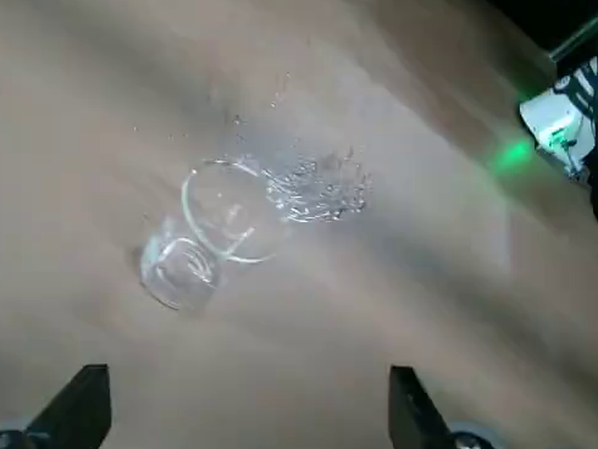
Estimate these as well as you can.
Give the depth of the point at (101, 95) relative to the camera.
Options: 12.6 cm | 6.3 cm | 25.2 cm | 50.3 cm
50.3 cm
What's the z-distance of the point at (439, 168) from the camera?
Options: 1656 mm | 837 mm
837 mm
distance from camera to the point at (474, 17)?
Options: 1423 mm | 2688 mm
1423 mm
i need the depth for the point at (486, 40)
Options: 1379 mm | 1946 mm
1379 mm
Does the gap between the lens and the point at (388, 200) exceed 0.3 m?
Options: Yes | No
Yes
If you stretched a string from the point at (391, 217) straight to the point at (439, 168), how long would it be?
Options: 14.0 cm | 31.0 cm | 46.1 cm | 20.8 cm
20.8 cm
